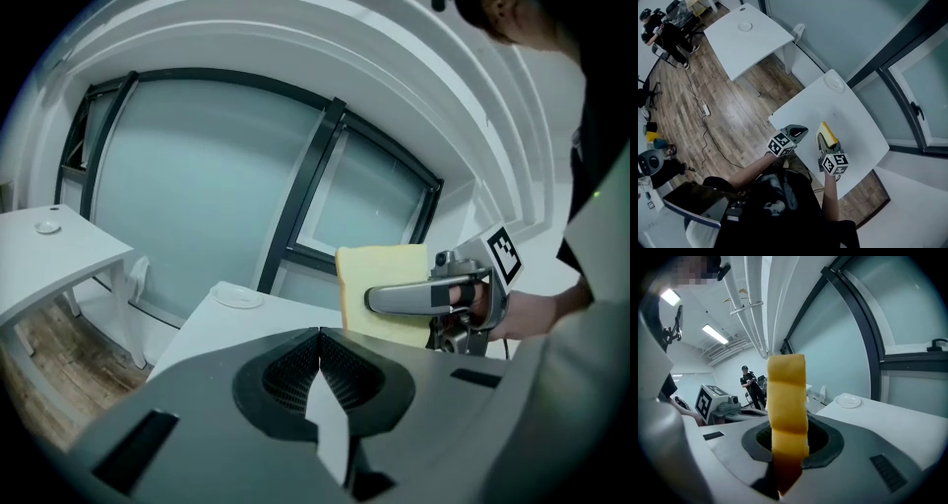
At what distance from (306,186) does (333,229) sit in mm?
297

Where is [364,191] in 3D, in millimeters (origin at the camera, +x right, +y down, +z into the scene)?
(293, -369, 845)

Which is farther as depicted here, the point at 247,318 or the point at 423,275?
the point at 247,318

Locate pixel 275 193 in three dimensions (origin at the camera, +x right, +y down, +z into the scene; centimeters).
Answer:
(-22.3, -32.1, 75.4)

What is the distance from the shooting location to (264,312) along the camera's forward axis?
1.510 ft

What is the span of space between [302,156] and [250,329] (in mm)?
818

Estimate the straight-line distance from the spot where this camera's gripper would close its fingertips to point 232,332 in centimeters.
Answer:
35.1

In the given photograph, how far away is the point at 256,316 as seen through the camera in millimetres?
425

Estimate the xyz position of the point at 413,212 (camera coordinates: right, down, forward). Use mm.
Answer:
(701, -287, 940)

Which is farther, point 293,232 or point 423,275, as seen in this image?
point 293,232

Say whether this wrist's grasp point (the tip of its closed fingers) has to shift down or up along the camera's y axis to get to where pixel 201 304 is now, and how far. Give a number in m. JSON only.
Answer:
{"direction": "down", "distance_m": 0.099}

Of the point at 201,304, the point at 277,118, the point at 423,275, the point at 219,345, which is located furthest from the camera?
the point at 277,118

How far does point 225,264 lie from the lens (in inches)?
31.39

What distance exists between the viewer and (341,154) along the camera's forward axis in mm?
756

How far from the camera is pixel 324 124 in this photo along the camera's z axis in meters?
0.617

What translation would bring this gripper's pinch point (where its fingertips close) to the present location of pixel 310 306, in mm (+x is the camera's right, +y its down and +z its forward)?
(-33, 177, 503)

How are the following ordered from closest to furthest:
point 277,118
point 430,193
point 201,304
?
point 201,304 → point 277,118 → point 430,193

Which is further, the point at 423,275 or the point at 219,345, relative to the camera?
the point at 219,345

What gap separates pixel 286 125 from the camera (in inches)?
26.28

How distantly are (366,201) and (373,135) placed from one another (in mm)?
393

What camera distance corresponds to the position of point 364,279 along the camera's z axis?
0.137 meters

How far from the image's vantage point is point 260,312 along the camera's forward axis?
451 millimetres

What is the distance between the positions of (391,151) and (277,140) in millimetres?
664

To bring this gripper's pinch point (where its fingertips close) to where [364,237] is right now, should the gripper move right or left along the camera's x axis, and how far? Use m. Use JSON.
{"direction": "right", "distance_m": 0.300}

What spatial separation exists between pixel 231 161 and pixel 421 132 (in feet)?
3.417

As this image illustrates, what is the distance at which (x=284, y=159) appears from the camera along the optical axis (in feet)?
2.353

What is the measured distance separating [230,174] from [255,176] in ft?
0.455
